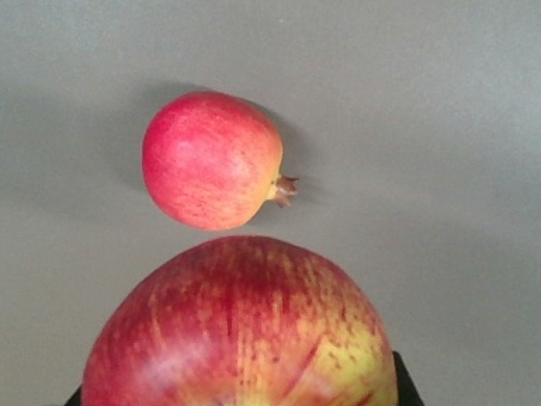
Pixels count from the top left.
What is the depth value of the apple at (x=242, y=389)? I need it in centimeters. 10.8 centimeters.
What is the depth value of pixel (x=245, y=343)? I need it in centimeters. 10.8 centimeters.
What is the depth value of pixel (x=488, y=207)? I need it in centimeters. 34.9 centimeters.
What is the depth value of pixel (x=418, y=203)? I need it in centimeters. 35.0 centimeters.
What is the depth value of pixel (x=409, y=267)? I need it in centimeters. 36.1 centimeters.
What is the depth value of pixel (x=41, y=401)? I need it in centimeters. 39.9 centimeters.
